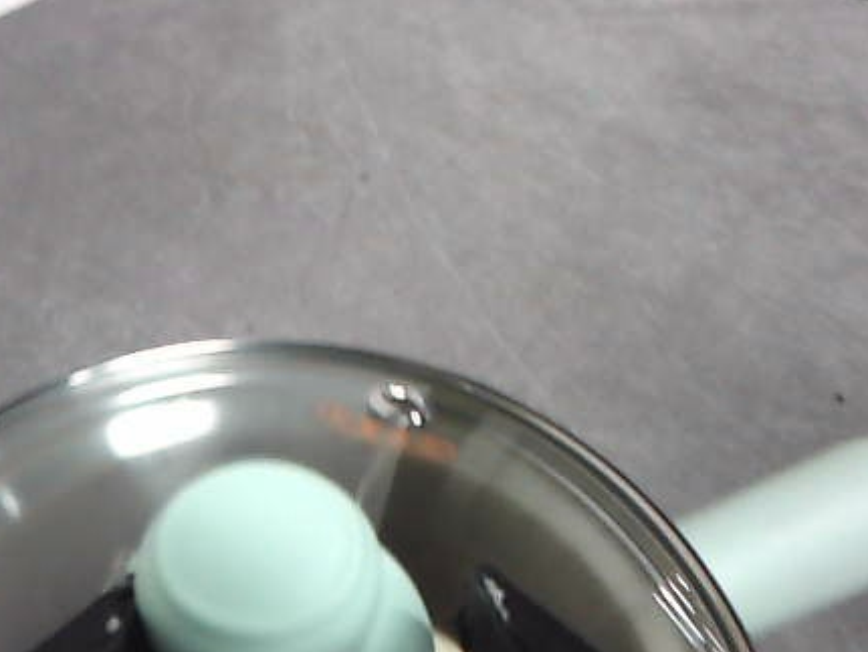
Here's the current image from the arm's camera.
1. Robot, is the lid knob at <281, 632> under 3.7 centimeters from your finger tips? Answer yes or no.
yes
